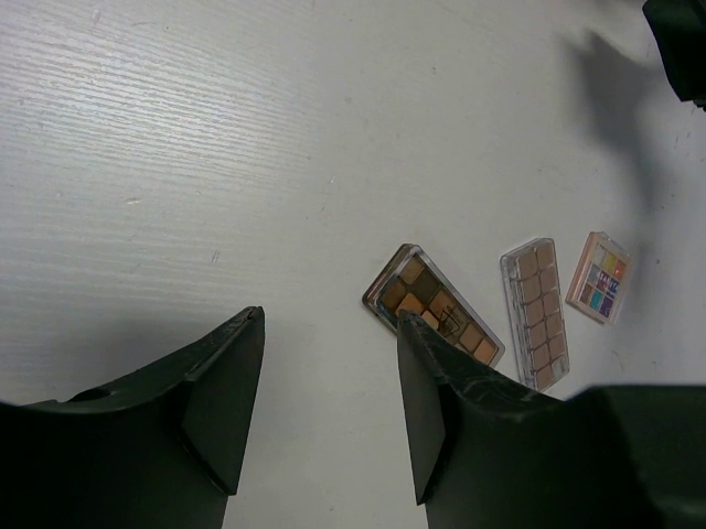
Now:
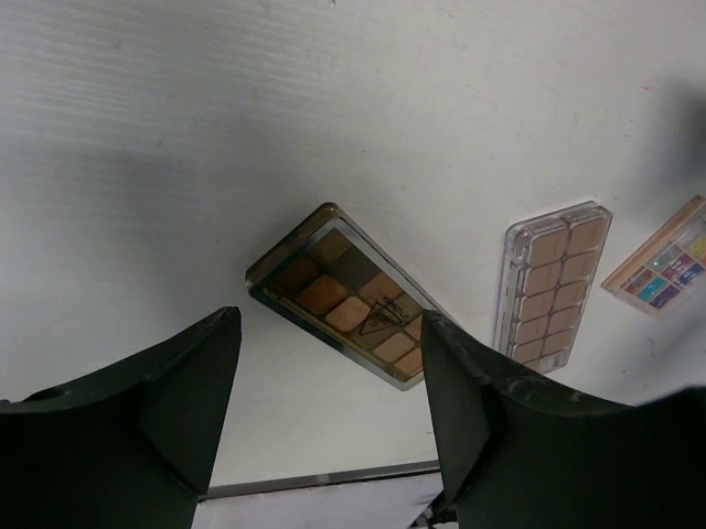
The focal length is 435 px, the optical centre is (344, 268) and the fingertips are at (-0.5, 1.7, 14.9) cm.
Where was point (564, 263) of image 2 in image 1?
[540, 277]
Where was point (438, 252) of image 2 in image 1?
[468, 276]
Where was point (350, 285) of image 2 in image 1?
[424, 301]
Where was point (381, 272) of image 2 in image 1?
[443, 287]
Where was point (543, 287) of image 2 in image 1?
[533, 296]
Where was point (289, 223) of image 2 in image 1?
[385, 259]
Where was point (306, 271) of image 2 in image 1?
[398, 291]
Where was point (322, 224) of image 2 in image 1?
[405, 254]
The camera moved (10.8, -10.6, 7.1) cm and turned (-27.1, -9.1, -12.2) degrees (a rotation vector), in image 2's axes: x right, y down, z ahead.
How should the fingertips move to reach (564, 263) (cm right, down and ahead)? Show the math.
In image 1: (540, 277)
Lens distortion: small
Corrected for the turn = (540, 277) rotated by (27.1, 9.1, 12.2) degrees = (670, 109)
Disparity in y = 109 - 263 = -154 px
Pixels from centre = 109 - 268 = -159 px
Depth = (focal length * move down - pixels from centre * move ahead) / disparity = (435 * (-10.6) - (-159) * 7.1) / (-154) = (-4611 - (-1128.9)) / (-154) = -3482.1 / (-154) = 22.6 cm
Right of the camera = (x - centre x) * depth / focal length = (564 - 344) * 22.6 / 435 = 11.4 cm
Down from the camera = (y - centre y) * depth / focal length = (263 - 268) * 22.6 / 435 = -0.3 cm
Offset = (right, down, depth) - fingertips = (11.4, -0.3, 22.6) - (-0.5, 1.7, 14.9) = (11.9, -2.0, 7.7) cm
Is that point where the fingertips would close? no
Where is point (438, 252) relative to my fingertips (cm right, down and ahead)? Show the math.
In image 1: (468, 276)
Lens distortion: small
Corrected for the turn = (468, 276) rotated by (27.1, 9.1, 12.2) degrees = (584, 91)
Disparity in y = 91 - 252 = -161 px
Pixels from centre = 91 - 268 = -177 px
Depth = (focal length * move down - pixels from centre * move ahead) / disparity = (435 * (-10.6) - (-177) * 7.1) / (-161) = (-4611 - (-1256.7)) / (-161) = -3354.3 / (-161) = 20.8 cm
Right of the camera = (x - centre x) * depth / focal length = (438 - 344) * 20.8 / 435 = 4.5 cm
Down from the camera = (y - centre y) * depth / focal length = (252 - 268) * 20.8 / 435 = -0.8 cm
Offset = (right, down, depth) - fingertips = (4.5, -0.8, 20.8) - (-0.5, 1.7, 14.9) = (5.0, -2.5, 5.9) cm
Is that point where the fingertips would close? no
